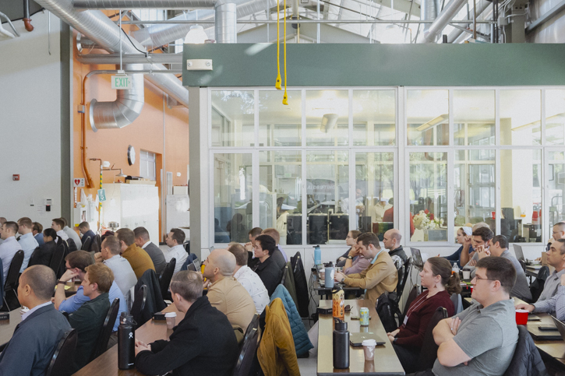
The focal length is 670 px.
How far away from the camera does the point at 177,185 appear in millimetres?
21770

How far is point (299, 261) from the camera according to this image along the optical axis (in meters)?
7.32

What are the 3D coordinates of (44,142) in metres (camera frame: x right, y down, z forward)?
(-4.51, -0.87, 13.02)

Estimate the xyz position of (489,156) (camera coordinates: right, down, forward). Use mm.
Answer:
(3189, -491, 10192)

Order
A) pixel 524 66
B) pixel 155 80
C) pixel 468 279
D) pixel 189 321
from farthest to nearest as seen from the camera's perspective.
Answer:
pixel 155 80, pixel 524 66, pixel 468 279, pixel 189 321

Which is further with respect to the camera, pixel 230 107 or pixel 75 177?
pixel 75 177

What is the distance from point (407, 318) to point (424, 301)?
25 cm

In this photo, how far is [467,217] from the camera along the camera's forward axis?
1023cm

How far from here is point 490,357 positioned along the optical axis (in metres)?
3.22

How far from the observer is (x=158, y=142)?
19.3 m

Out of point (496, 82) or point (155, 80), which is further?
point (155, 80)

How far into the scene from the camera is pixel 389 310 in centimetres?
605

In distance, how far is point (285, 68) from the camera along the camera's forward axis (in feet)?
33.1

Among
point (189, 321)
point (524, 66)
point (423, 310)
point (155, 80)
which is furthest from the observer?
point (155, 80)

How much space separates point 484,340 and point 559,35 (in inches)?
362

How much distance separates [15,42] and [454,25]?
340 inches

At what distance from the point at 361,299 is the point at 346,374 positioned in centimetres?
225

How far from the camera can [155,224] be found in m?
17.7

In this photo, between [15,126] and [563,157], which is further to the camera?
[15,126]

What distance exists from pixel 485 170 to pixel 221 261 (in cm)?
673

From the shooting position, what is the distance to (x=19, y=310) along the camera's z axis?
512cm

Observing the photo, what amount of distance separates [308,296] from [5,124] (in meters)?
8.28

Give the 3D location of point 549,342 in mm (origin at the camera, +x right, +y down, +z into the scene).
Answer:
(1616, 934, 3982)
